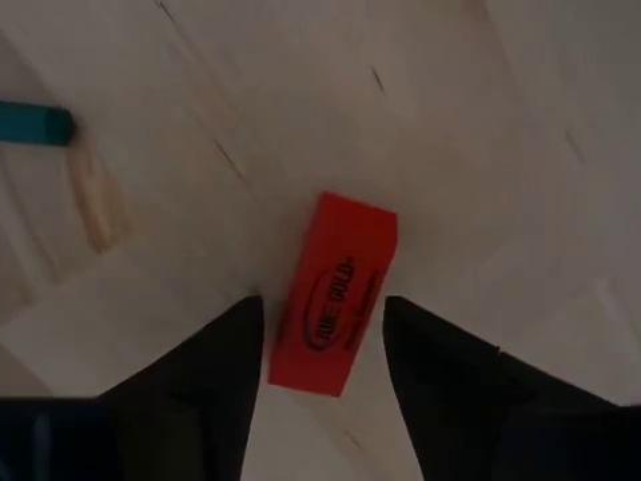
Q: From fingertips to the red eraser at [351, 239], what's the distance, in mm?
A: 23mm
